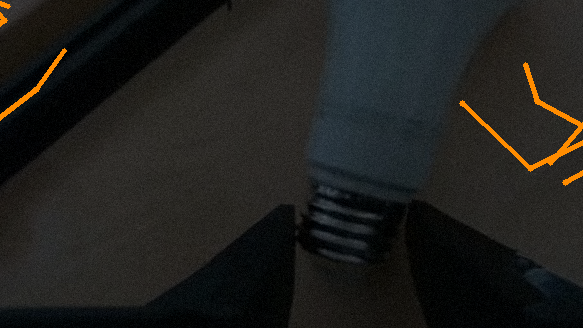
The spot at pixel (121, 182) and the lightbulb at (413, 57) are 10.2 centimeters apart.
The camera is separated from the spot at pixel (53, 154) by 15.3 centimeters.
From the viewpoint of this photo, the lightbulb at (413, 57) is 9.1 centimeters away.
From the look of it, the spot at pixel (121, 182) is 14.1 centimeters from the camera.
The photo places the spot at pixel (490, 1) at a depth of 9.1 centimeters.
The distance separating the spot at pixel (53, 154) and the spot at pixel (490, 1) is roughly 14.8 centimeters.
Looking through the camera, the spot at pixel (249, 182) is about 12.9 centimeters away.
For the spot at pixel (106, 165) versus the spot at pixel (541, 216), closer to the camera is the spot at pixel (541, 216).
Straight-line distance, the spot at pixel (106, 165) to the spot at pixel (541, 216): 13.5 centimeters.
